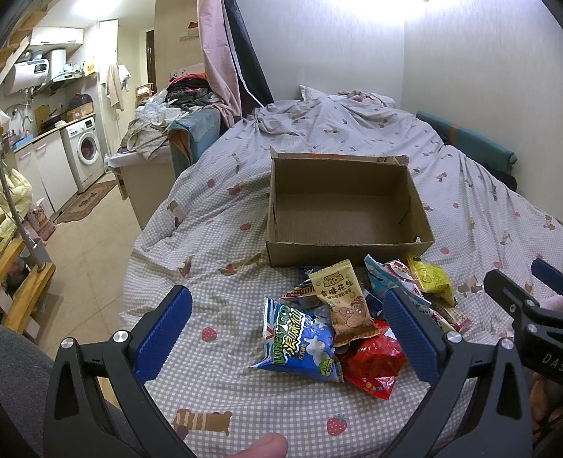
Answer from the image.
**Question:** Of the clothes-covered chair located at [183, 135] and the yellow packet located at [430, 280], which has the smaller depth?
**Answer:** The yellow packet is closer to the camera.

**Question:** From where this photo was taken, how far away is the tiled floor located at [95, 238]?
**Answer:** I'd estimate 125.4 centimetres.

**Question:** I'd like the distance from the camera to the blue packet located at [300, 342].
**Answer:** Its depth is about 21.4 centimetres.

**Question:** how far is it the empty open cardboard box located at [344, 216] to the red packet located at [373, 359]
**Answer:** ~30.7 centimetres

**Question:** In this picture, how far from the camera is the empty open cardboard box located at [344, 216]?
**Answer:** Close to 45.7 centimetres.

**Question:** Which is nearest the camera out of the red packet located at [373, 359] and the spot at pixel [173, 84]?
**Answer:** The red packet located at [373, 359], it seems.

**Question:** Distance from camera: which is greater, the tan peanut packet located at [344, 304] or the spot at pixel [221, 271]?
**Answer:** The spot at pixel [221, 271] is the farther one.

